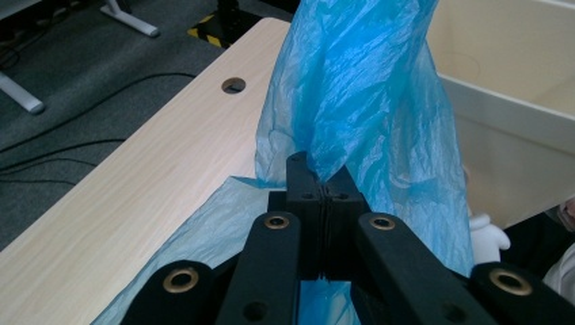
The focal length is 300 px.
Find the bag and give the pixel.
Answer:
(360, 102)

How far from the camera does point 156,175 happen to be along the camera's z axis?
0.484 metres

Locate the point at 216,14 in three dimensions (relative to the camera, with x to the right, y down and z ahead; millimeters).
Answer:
(-450, -943, 1859)

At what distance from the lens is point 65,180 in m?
1.227

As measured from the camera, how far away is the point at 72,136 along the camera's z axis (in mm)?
1357

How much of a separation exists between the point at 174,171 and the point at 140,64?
1.429m

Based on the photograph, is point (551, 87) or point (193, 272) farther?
point (551, 87)

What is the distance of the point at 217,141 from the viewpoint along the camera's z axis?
1.710 feet

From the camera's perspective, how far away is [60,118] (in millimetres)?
1421

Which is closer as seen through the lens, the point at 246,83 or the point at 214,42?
the point at 246,83

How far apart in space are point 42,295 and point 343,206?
1.578 ft

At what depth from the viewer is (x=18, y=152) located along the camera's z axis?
131.1 centimetres

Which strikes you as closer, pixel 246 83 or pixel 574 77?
pixel 574 77

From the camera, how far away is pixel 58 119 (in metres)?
1.414

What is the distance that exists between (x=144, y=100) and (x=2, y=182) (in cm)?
66.6

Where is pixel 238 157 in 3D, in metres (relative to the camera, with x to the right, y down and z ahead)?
(-0.084, -0.008, 0.500)

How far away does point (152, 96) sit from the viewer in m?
1.493

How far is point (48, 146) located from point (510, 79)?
166.8 cm
